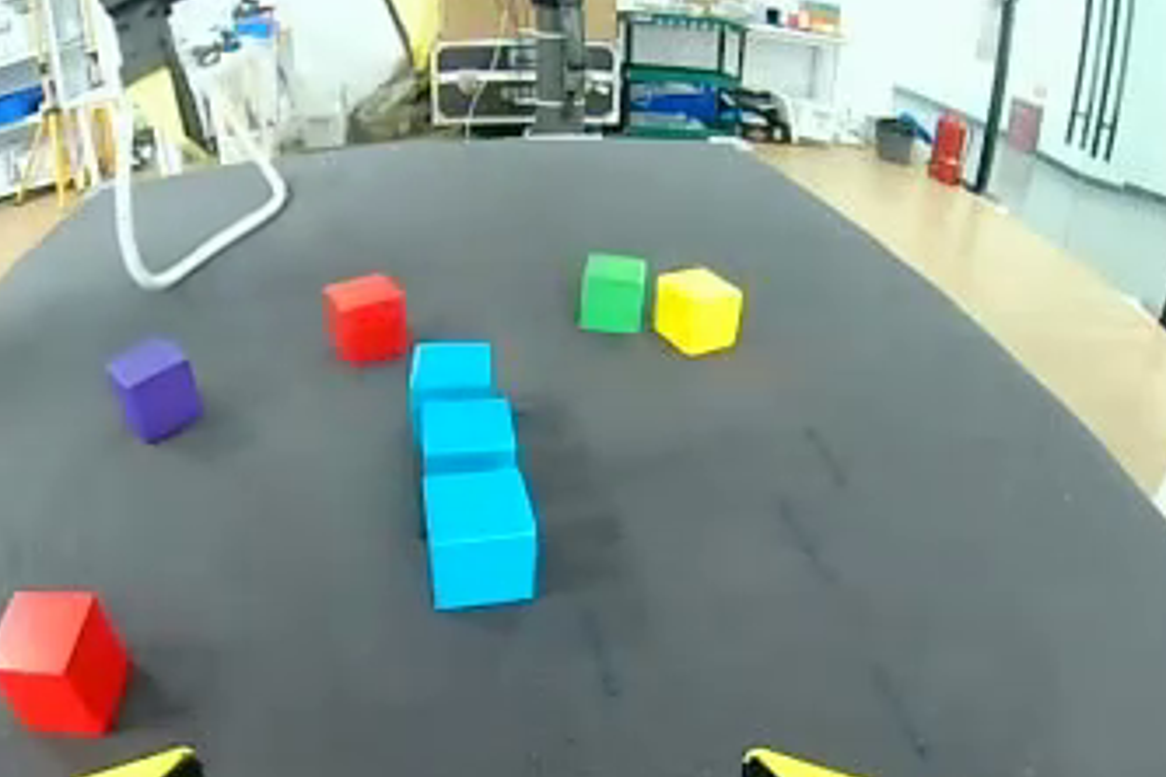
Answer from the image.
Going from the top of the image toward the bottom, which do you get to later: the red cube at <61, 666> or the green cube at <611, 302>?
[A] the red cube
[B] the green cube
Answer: A
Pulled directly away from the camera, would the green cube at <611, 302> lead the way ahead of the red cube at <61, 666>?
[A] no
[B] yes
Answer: B
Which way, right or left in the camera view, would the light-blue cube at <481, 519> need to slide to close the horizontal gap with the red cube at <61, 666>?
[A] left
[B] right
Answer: A
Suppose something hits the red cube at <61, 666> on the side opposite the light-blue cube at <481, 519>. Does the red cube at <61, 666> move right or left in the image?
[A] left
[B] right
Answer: B
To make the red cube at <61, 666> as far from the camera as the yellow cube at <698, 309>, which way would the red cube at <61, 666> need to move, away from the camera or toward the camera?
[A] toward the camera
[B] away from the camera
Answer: B
